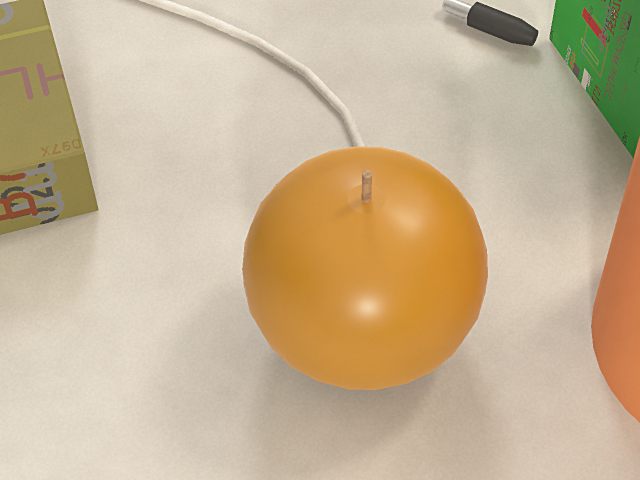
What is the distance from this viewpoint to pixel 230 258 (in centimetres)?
41.2

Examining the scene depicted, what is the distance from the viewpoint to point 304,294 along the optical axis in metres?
0.342

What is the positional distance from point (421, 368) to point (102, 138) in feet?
0.481

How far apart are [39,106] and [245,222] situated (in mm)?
72

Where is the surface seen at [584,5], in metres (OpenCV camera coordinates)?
(0.085, -0.075, 0.431)

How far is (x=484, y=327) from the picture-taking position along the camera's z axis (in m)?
0.396

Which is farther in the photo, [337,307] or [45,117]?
[45,117]

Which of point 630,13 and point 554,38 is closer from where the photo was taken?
point 630,13

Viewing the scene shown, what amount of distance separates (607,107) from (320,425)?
147 millimetres

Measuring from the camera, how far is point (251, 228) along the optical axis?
363 mm

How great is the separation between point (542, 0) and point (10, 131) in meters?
0.194

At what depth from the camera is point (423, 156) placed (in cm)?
43.5

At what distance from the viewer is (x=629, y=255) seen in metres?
0.345

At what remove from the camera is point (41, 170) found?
0.400 metres

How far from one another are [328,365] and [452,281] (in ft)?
0.129

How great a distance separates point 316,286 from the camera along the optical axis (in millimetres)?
341

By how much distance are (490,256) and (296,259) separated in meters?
0.089

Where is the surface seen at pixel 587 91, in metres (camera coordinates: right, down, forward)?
(0.089, -0.050, 0.448)

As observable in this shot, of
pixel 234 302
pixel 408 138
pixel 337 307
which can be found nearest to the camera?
pixel 337 307

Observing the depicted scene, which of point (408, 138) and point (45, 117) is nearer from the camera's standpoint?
point (45, 117)

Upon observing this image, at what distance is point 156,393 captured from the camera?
0.384 metres

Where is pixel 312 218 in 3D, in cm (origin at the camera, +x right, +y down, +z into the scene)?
(-0.2, -0.6, 34.5)

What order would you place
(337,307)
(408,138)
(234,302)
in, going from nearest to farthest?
(337,307), (234,302), (408,138)
